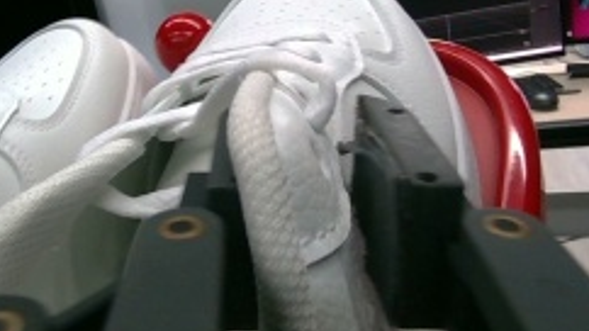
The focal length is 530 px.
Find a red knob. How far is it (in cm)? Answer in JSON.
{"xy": [183, 37], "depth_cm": 25.3}
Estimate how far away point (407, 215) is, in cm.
7.8
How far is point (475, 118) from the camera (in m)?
0.201
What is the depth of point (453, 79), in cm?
21.8
